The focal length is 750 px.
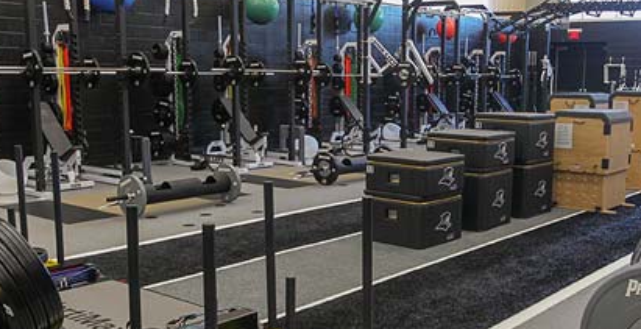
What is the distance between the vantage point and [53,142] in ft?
24.5

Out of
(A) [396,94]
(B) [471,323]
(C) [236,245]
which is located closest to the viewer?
(B) [471,323]

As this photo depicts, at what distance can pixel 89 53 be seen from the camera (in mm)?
8706

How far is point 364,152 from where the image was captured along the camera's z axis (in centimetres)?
956

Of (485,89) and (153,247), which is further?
(485,89)

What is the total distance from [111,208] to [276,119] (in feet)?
14.6

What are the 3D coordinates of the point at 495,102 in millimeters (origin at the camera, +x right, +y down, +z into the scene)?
(3072, -1099, 12997)

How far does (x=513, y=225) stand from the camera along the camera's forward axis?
601 centimetres

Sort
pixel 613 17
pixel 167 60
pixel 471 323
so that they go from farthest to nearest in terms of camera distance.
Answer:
pixel 613 17
pixel 167 60
pixel 471 323

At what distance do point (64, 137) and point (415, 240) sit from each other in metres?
4.02

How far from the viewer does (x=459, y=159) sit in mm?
5377

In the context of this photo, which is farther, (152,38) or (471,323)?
(152,38)

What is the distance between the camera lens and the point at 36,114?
22.8ft

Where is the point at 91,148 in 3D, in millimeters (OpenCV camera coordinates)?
(-2588, -164, 8890)

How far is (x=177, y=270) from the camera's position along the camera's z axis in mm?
4699

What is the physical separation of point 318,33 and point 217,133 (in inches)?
76.9

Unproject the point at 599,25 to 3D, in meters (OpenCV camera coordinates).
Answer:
(5.84, -2.91, 15.34)

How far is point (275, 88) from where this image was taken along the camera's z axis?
10774 mm

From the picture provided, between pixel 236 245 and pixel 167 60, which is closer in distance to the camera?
pixel 236 245

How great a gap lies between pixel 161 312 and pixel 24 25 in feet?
18.5

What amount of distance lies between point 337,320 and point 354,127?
7061 mm

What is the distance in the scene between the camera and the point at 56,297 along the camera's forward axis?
2.22 meters

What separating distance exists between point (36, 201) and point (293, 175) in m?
2.78
